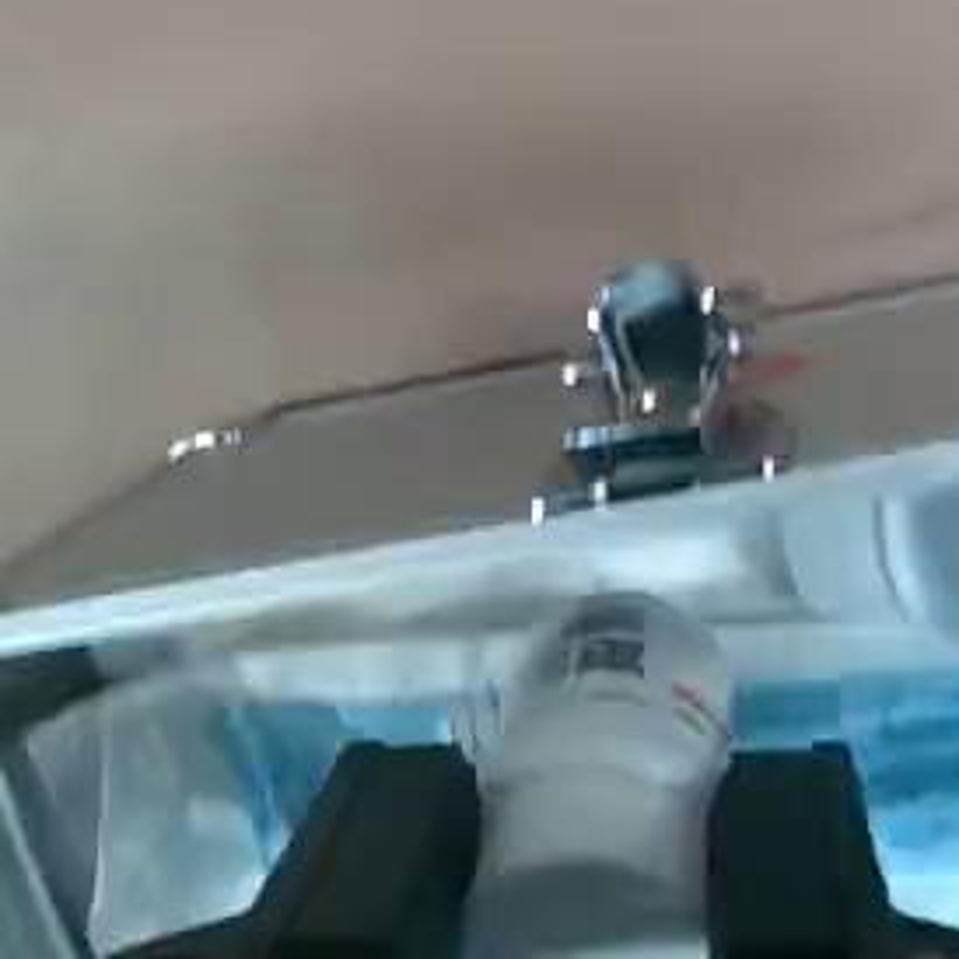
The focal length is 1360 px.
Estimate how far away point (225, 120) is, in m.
0.29
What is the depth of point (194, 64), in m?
0.28
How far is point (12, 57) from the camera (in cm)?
29.0
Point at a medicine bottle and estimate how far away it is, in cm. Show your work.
Location: (593, 799)
Edge pixels: (485, 819), (705, 840)
Apparent span = √((705 − 485)² + (840 − 819)²) = 221 px
Physical span ≈ 2.1 cm
Depth = focal length × physical span / apparent span = 1360 × 2.1 / 221 = 12.9 cm
